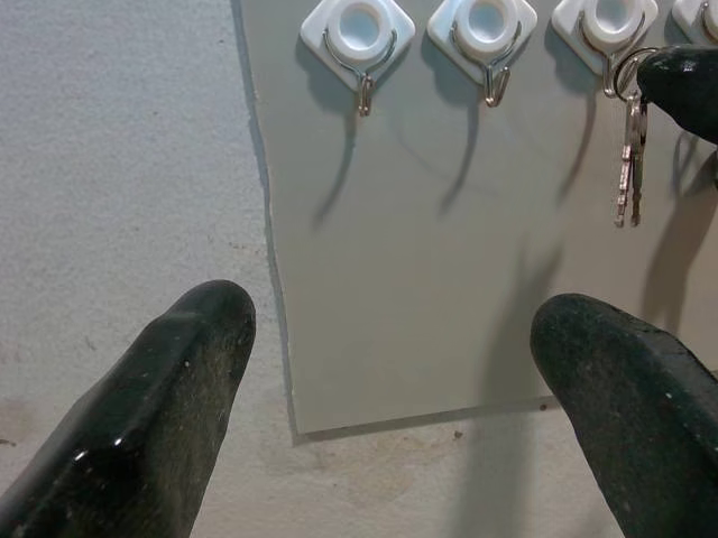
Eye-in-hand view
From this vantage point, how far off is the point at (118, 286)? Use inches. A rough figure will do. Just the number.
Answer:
9
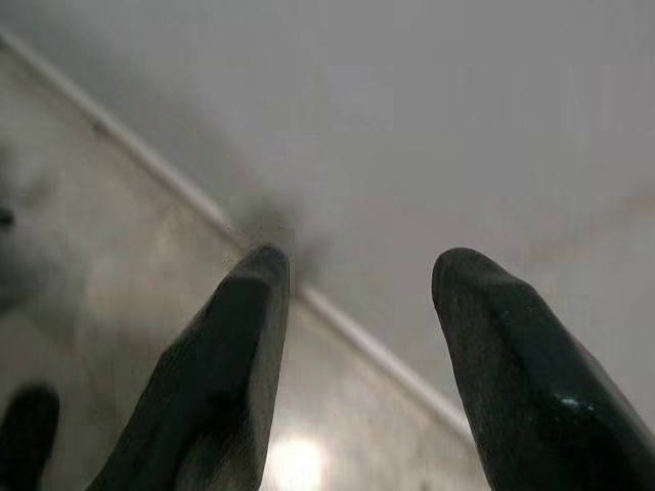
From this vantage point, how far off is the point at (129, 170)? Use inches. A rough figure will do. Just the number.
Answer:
32
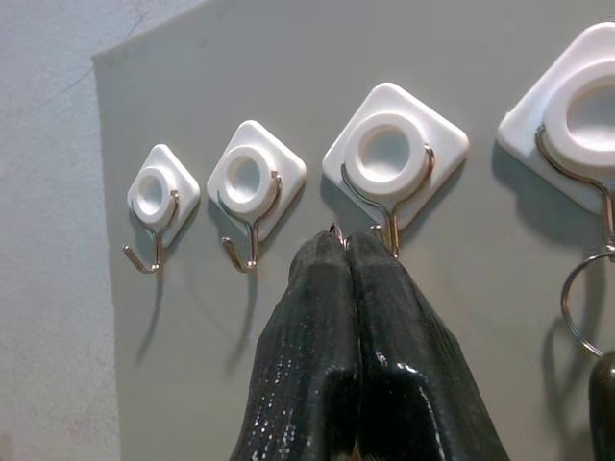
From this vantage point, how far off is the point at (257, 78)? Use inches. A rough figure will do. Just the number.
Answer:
6
